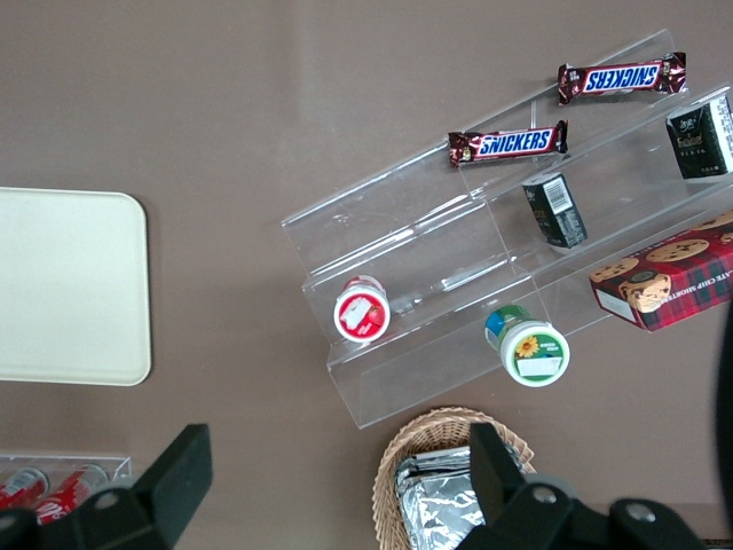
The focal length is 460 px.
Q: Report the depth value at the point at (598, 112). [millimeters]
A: 543 millimeters
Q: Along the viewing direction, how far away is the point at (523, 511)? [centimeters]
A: 9.6 centimeters
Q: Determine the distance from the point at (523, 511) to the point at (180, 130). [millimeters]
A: 580 millimeters
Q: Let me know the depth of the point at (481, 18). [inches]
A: 20.9 inches
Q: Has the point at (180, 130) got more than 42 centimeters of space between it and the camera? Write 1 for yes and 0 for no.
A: 1
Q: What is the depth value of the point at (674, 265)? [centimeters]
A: 36.9 centimeters
